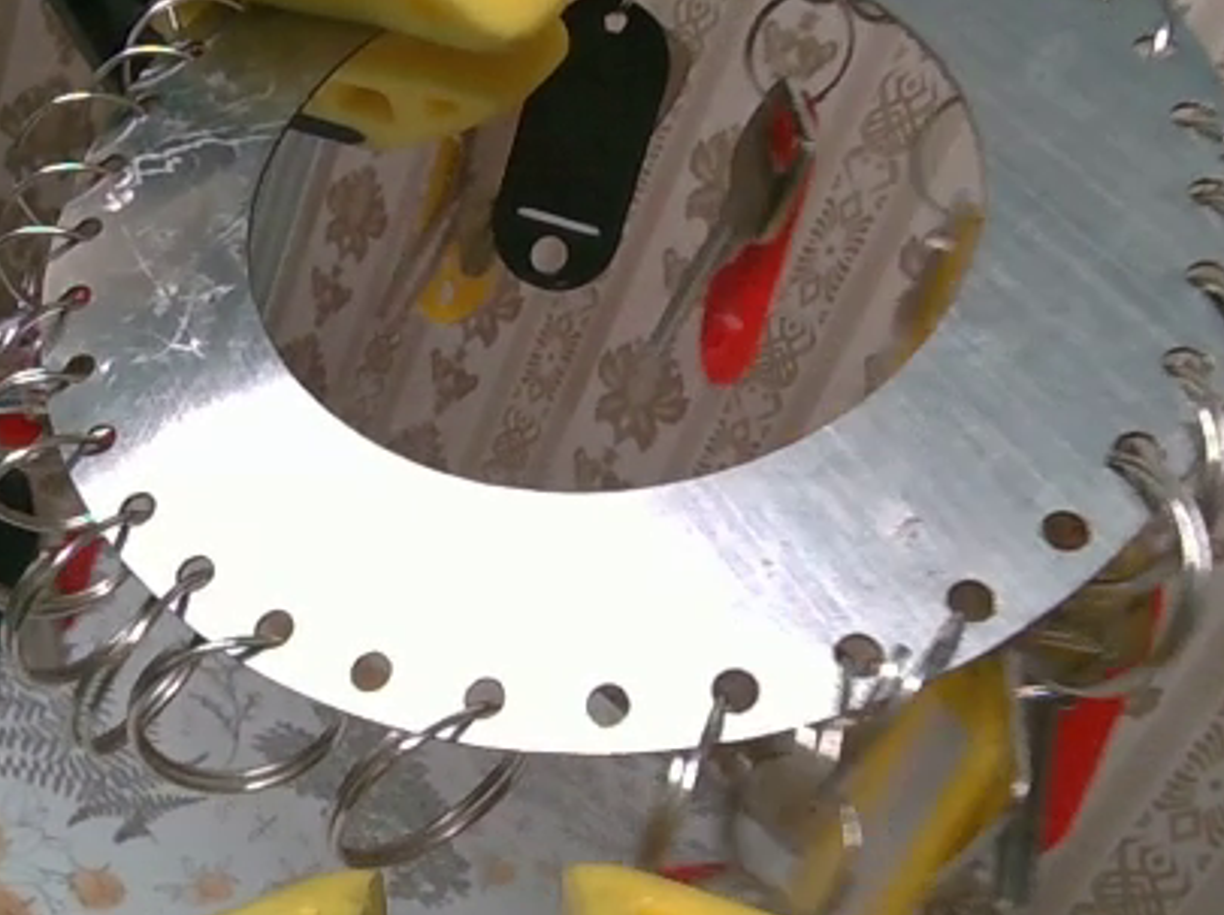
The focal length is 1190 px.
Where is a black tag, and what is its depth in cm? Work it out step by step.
Location: (584, 134)
Edge pixels: (536, 284), (625, 8)
Span in the image = √((625 − 536)² + (284 − 8)²) = 290 px
True span ≈ 5.0 cm
Depth = focal length × true span / span in the image = 1190 × 5.0 / 290 = 20.5 cm
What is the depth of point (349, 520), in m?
0.122
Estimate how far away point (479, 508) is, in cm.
11.9
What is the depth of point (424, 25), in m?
0.157
